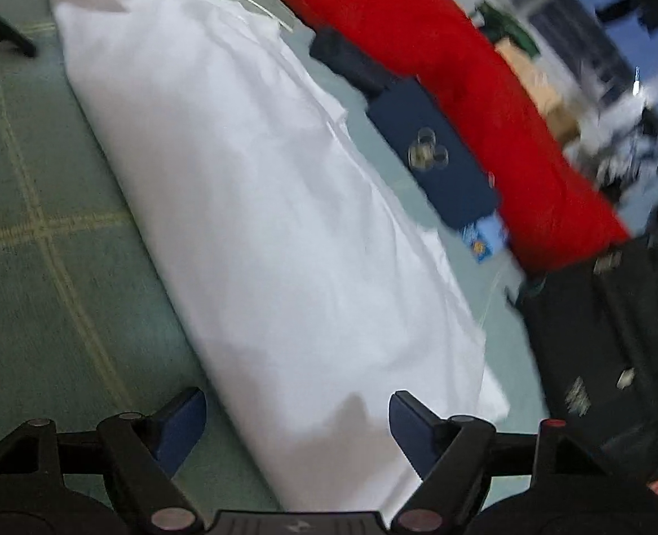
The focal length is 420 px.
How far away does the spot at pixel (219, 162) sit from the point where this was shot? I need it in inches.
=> 8.5 inches.
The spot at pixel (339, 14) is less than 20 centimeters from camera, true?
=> No.
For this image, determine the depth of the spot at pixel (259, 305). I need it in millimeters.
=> 183 millimeters.
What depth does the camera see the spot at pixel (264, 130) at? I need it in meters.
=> 0.262 meters.
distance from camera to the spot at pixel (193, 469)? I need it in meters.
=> 0.124 meters.
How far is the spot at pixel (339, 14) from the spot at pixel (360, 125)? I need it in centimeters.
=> 25.2 centimeters.
